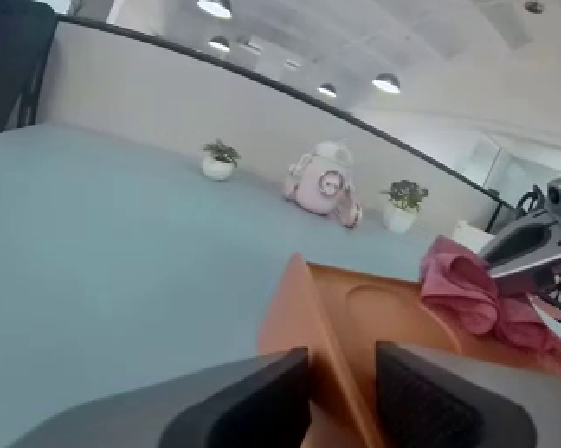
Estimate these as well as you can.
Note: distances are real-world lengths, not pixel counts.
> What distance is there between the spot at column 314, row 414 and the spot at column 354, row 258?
Around 33 cm.
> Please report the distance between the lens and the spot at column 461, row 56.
Around 338 cm.
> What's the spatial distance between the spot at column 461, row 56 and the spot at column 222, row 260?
Around 537 cm.
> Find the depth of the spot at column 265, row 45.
Around 516 cm.
